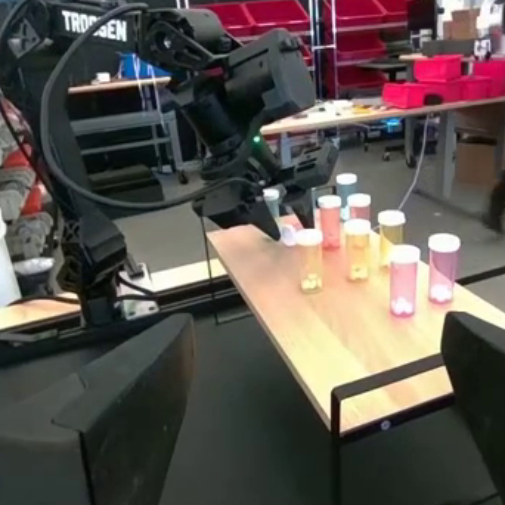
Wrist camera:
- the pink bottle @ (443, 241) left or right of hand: Right.
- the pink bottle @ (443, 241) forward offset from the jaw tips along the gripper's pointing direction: 0.31 m.
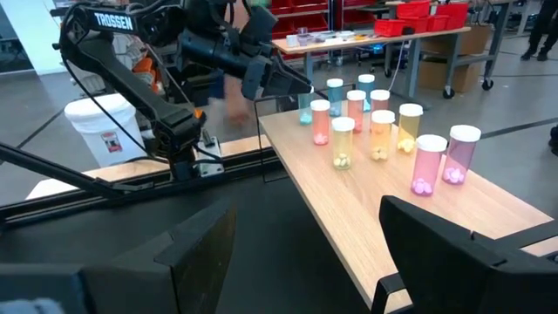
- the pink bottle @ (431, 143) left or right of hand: Right.
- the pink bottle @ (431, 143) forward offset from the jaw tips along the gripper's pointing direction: 0.17 m.
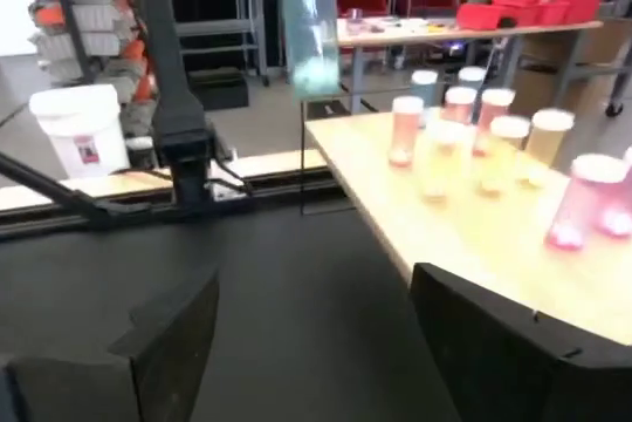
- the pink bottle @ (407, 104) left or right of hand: Right.
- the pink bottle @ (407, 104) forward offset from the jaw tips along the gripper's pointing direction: 0.27 m.
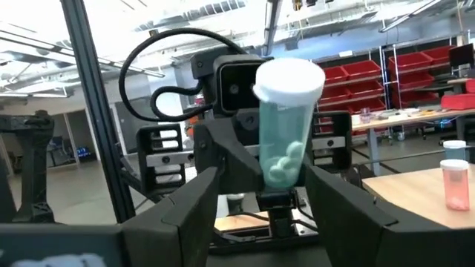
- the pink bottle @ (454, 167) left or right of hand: Right.
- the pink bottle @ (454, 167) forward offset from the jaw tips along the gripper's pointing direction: 0.17 m.
